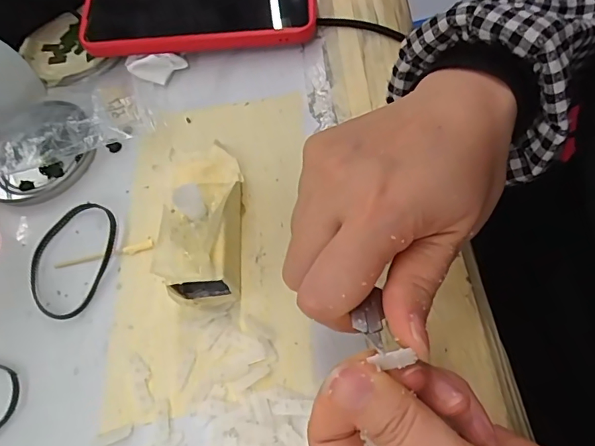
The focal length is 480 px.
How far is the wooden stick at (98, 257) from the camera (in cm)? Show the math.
Endpoints: (55, 268), (154, 242)
Physical size ≈ 6.0 cm
Size in pixels = √((154 − 55)² + (268 − 242)²) = 102 px
Depth = focal length × physical size / size in pixels = 480 × 6.0 / 102 = 28.2 cm
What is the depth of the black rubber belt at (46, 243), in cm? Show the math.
Endpoints: (96, 203), (45, 315)
Physical size ≈ 7.3 cm
Size in pixels = √((96 − 45)² + (315 − 203)²) = 123 px
Depth = focal length × physical size / size in pixels = 480 × 7.3 / 123 = 28.5 cm
